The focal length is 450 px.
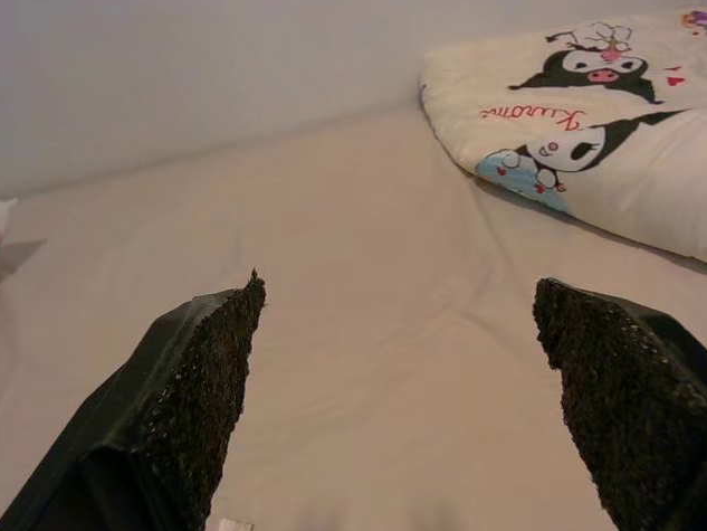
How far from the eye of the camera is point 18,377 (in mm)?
523

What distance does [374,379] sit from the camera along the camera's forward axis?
1.443 feet

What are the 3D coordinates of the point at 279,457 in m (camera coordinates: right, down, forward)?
(-0.064, 0.168, 0.396)

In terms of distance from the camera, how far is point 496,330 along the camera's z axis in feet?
1.497

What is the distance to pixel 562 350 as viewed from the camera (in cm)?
9.6

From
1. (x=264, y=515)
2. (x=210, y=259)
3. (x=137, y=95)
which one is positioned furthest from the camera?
(x=137, y=95)

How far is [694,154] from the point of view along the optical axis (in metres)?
0.449

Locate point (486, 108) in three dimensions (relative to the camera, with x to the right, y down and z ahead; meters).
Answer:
(0.216, -0.254, 0.732)

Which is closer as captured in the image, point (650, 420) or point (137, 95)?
point (650, 420)

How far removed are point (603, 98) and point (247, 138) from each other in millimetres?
634

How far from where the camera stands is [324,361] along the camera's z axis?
0.465 meters

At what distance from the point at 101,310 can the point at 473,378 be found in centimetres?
47.5

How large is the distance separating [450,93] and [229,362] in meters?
0.812

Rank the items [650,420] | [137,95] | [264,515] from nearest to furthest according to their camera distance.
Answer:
[650,420]
[264,515]
[137,95]

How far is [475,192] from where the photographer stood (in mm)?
634

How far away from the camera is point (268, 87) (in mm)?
859

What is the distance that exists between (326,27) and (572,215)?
56.1 centimetres

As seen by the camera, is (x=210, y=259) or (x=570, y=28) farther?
(x=570, y=28)

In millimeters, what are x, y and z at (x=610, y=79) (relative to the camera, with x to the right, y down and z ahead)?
(416, -300, 725)

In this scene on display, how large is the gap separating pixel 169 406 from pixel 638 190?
0.533 metres

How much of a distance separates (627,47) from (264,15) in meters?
0.640

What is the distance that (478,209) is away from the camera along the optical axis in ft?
1.985

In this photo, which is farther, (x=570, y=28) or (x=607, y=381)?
(x=570, y=28)
